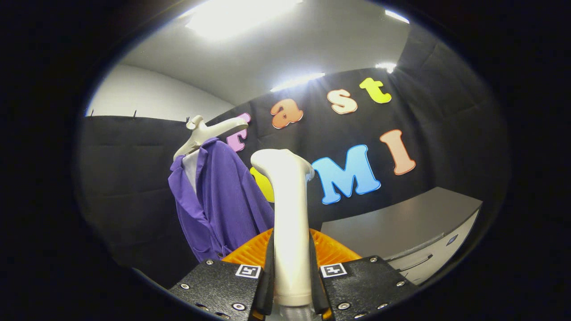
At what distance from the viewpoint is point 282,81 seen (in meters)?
2.432

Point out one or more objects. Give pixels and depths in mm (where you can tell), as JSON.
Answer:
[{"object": "purple garment", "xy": [223, 200], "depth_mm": 333}, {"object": "ceiling lights", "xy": [241, 15]}, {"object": "steamer handle", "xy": [288, 222], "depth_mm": 115}]

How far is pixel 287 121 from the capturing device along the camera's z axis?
0.912 meters

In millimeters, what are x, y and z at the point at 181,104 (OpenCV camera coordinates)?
(-1464, -955, 1387)

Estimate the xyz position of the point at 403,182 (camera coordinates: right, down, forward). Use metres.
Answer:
(0.645, 0.107, 0.648)

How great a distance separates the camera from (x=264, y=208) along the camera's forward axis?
345mm

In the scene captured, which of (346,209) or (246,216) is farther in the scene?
(346,209)

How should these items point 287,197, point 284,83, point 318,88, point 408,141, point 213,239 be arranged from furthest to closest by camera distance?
point 284,83 > point 318,88 > point 408,141 > point 213,239 > point 287,197

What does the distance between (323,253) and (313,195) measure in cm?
73.9

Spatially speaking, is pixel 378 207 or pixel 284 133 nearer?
pixel 378 207

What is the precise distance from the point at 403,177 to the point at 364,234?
0.550 metres

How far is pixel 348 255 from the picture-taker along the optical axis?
0.258 ft

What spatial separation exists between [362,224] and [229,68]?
8.618ft

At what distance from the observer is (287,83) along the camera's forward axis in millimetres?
2513

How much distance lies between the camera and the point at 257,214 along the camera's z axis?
0.327 metres

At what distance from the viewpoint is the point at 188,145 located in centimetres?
42.7

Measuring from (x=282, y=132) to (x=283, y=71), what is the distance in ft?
6.824

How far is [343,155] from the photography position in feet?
2.558
